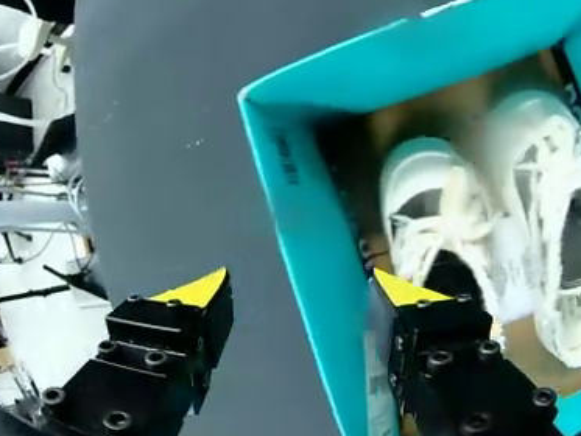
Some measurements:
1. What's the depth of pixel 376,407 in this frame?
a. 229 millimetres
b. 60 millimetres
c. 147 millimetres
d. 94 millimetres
a
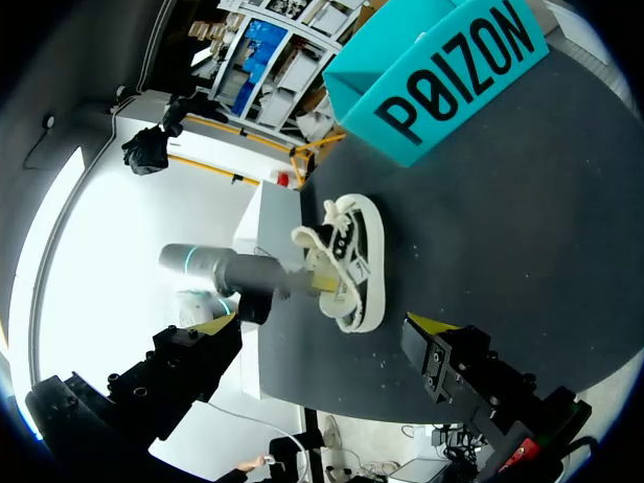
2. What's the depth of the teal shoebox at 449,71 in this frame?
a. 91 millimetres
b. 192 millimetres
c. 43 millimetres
b
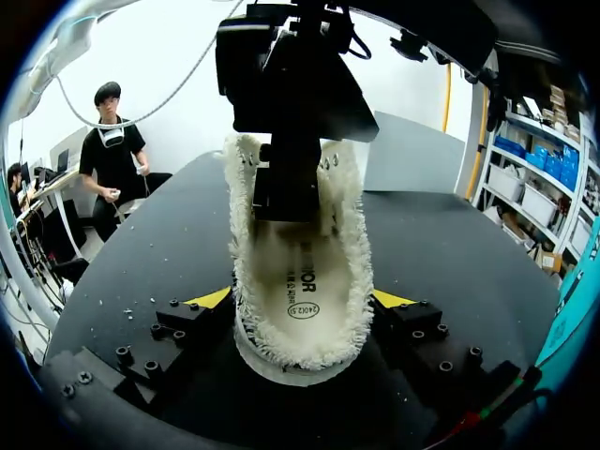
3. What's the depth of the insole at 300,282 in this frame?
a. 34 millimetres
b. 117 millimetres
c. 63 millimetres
b
